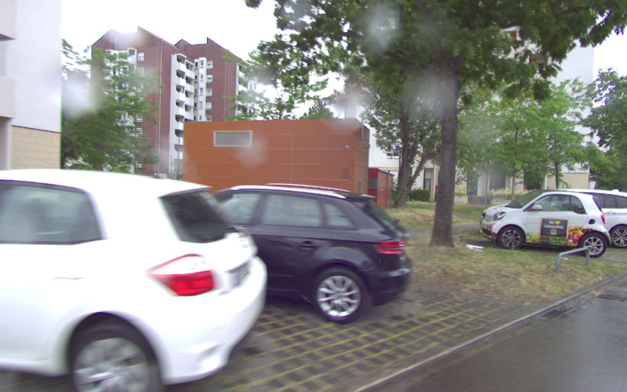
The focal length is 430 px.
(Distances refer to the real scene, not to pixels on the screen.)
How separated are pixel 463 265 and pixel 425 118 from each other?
11.4 metres

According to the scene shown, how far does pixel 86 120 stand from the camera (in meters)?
23.5

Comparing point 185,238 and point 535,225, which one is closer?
point 185,238

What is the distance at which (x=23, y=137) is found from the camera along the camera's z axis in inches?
672

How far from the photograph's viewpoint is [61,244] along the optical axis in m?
2.82

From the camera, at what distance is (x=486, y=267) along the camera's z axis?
7529 millimetres

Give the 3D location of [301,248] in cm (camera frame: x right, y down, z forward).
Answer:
(-14, 57, 491)

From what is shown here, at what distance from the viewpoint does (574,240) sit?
36.3 ft

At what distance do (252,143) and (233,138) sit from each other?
983 millimetres

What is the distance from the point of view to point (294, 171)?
16978 millimetres

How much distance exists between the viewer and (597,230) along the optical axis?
11.2 meters

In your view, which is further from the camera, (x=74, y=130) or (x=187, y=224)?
(x=74, y=130)

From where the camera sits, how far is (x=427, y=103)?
16451mm

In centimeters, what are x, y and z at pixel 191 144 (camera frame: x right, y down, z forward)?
(-522, -210, 1826)

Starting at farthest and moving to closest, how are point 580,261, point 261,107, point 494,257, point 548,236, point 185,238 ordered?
point 261,107
point 548,236
point 580,261
point 494,257
point 185,238

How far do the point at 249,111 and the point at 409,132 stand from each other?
9.66 meters

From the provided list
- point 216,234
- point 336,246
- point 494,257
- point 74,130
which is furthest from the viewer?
point 74,130

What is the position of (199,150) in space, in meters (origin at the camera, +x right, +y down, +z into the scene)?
(-4.83, -1.85, 18.15)

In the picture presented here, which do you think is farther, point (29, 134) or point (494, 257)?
point (29, 134)

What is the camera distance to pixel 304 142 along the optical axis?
1684cm

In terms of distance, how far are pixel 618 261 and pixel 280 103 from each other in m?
14.3

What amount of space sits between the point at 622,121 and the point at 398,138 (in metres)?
16.4

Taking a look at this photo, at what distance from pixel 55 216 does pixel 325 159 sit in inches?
538
